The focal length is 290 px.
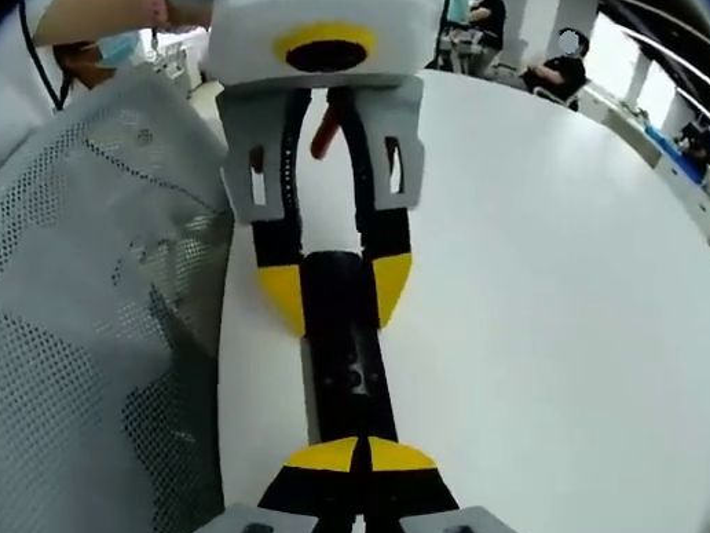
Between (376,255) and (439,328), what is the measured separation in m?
0.07

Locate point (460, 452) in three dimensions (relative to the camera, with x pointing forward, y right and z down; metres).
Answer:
(0.123, 0.056, 0.097)

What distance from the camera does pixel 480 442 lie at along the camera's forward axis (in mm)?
126

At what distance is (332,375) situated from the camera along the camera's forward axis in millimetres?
137

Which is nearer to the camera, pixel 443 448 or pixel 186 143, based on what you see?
pixel 443 448

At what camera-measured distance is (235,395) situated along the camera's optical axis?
0.447ft

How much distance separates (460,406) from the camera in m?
0.14

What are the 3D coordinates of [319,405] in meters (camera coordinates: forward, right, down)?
(0.129, -0.017, 0.068)

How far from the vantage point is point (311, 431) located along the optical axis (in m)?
0.13

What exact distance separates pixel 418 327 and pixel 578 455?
14.3 cm

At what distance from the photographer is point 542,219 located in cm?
24.6

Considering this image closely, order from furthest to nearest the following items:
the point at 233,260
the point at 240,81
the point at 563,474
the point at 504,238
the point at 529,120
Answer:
the point at 529,120
the point at 504,238
the point at 233,260
the point at 563,474
the point at 240,81

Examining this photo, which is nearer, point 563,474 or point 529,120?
point 563,474

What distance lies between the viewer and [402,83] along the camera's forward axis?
107 mm

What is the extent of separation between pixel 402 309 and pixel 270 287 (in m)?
0.08

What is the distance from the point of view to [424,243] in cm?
21.3

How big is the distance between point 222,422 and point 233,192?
4.62 inches
